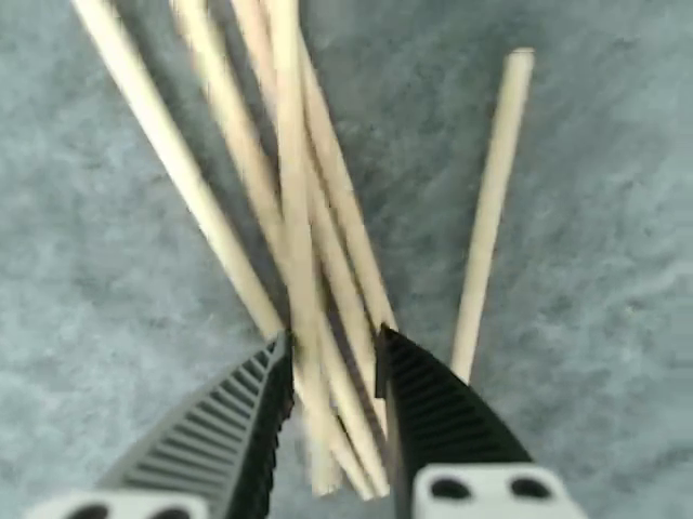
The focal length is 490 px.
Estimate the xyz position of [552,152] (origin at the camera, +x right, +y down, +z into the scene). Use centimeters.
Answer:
(4.5, -2.1, 10.3)

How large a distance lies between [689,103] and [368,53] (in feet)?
0.213

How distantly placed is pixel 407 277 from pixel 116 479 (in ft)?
0.228

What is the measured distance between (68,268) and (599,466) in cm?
14.1

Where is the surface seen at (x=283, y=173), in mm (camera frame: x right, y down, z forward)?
(-11, -17, 102)

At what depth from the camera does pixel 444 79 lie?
3.93 inches

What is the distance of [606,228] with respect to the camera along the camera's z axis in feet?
0.358

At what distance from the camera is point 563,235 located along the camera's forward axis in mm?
110

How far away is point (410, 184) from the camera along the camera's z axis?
10.7 cm

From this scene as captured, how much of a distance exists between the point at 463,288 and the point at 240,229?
53mm

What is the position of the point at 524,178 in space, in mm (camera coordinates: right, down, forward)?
(41, -16, 105)

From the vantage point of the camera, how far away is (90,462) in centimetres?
12.9

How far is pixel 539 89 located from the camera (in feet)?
0.325

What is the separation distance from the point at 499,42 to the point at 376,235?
46 mm

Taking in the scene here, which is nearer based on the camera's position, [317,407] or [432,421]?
[432,421]

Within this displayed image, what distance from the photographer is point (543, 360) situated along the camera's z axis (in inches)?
4.68

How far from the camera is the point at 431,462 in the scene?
8.1cm

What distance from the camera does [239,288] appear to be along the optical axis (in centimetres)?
11.1

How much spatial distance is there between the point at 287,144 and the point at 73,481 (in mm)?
107
